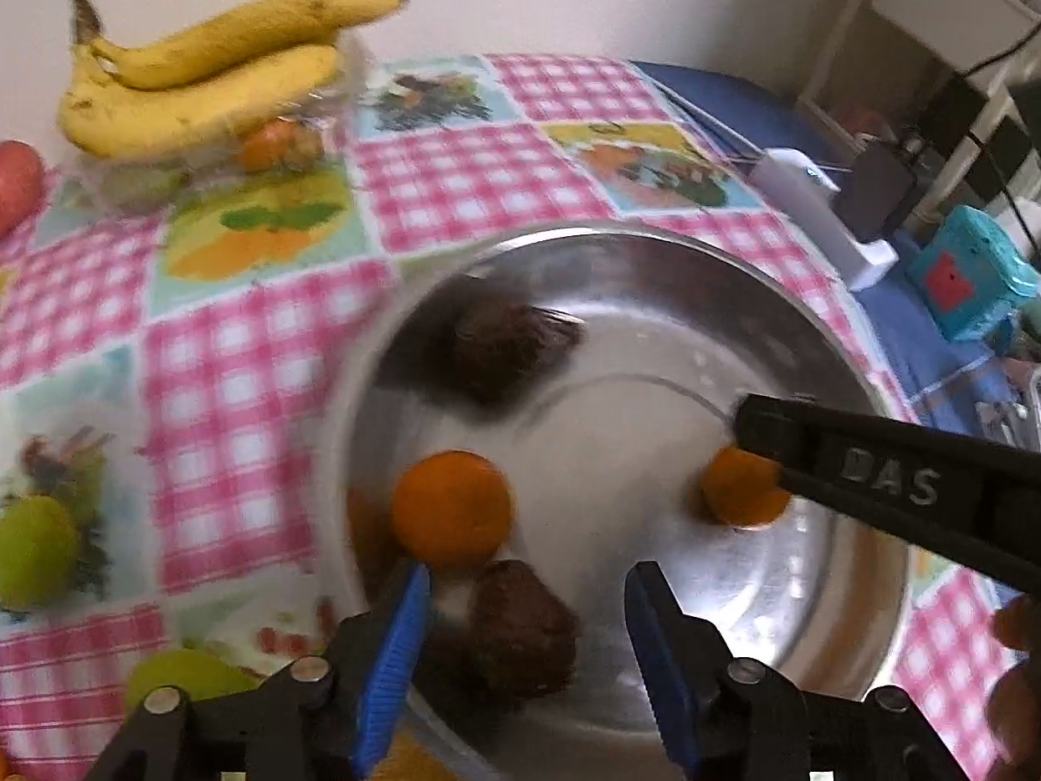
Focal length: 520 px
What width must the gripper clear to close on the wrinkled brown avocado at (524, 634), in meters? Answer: 0.033
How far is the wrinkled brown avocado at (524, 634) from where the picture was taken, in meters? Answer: 0.145
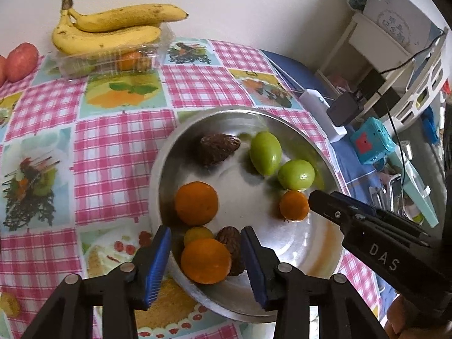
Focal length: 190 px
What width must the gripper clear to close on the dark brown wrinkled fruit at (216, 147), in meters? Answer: 0.030
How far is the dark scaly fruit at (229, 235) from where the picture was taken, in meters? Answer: 0.167
